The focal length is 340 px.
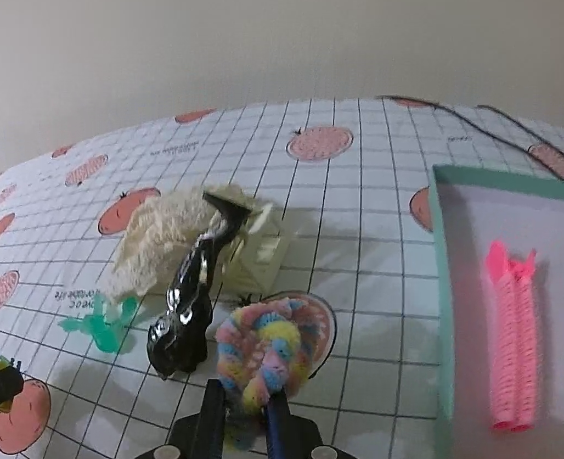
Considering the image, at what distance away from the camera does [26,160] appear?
0.64 m

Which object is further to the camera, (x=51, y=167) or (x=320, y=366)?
(x=51, y=167)

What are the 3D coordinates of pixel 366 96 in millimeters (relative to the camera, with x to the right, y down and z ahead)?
(127, -200, 463)

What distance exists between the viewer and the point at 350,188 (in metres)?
0.27

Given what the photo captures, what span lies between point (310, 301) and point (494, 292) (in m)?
0.12

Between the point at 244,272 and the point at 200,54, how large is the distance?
1.333ft

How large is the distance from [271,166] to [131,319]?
0.611 feet

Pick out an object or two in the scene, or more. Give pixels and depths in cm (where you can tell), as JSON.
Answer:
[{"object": "fuzzy rainbow hair tie", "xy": [268, 348]}, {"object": "pale box", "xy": [262, 249]}, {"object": "green tray", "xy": [443, 298]}, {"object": "pink hair roller", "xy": [512, 348], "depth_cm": 13.1}]

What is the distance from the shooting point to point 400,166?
0.29 metres

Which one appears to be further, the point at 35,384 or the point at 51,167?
the point at 51,167

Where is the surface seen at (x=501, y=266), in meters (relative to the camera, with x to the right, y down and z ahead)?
(0.129, 0.014, 0.168)

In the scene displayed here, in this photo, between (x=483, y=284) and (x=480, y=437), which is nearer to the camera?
(x=480, y=437)

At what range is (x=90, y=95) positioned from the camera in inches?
20.37

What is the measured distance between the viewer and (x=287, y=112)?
0.40m

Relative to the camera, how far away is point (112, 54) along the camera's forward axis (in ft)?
1.51

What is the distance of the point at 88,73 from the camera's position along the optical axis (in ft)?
1.59

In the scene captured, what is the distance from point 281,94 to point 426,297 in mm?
392

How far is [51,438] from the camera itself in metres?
0.15
